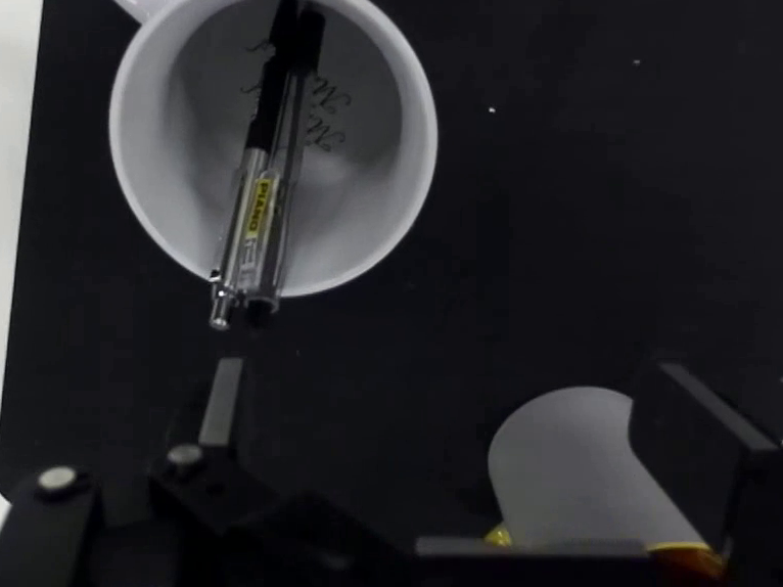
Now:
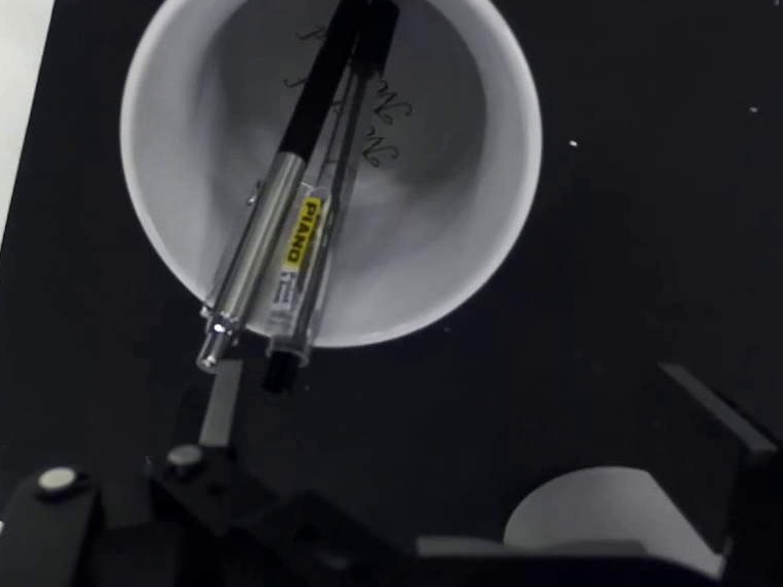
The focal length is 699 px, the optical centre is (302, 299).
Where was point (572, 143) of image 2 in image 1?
[491, 110]
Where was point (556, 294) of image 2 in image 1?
[495, 241]
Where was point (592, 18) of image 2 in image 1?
[487, 6]
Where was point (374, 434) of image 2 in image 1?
[359, 385]
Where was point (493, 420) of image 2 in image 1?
[459, 359]
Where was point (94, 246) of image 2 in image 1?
[96, 252]
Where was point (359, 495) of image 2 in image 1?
[354, 441]
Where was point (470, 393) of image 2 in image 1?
[436, 337]
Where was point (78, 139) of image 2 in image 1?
[72, 161]
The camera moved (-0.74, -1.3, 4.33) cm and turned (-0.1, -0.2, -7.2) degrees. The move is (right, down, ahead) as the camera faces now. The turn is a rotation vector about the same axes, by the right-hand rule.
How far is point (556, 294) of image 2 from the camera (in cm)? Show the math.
Match in image 1: (495, 241)
Lens distortion: small
Corrected for the turn = (495, 241) rotated by (0.1, 0.2, 7.2) degrees = (503, 265)
Parallax in x = 503 - 556 = -53 px
Pixels from centre = 503 - 302 = 201 px
Depth = (focal length * move right - pixels from centre * move ahead) / parallax = (699 * (-0.74) - 201 * 4.33) / (-53) = (-517.26 - 870.33) / (-53) = -1387.59 / (-53) = 26.2 cm
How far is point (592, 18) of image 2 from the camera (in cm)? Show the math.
Match in image 1: (487, 6)
Lens distortion: small
Corrected for the turn = (487, 6) rotated by (0.1, 0.2, 7.2) degrees = (525, 30)
Parallax in x = 525 - 592 = -67 px
Pixels from centre = 525 - 302 = 223 px
Depth = (focal length * move right - pixels from centre * move ahead) / parallax = (699 * (-0.74) - 223 * 4.33) / (-67) = (-517.26 - 965.59) / (-67) = -1482.85 / (-67) = 22.1 cm
